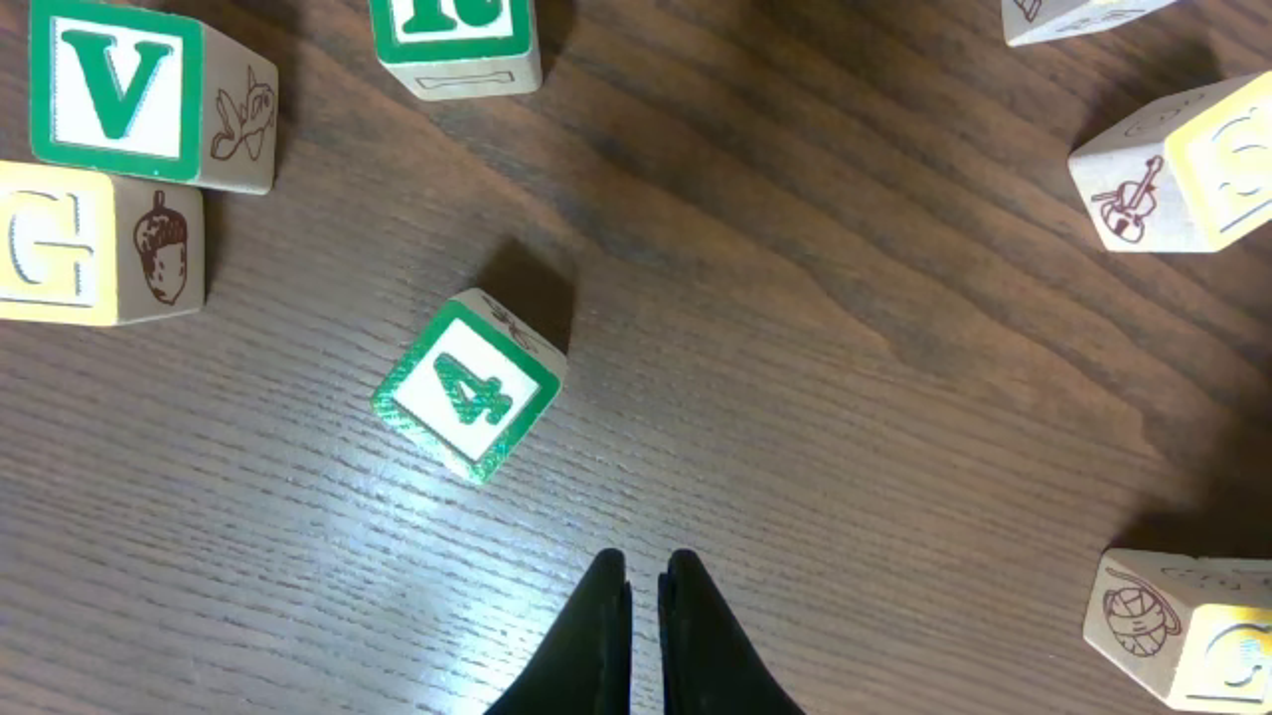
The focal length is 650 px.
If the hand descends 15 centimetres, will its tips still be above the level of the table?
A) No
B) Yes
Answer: A) No
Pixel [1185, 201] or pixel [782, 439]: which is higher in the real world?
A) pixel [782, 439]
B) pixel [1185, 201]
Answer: B) pixel [1185, 201]
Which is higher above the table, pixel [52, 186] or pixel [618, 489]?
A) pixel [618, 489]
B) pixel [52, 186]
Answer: B) pixel [52, 186]
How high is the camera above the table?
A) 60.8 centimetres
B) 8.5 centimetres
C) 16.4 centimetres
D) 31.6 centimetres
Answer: C) 16.4 centimetres
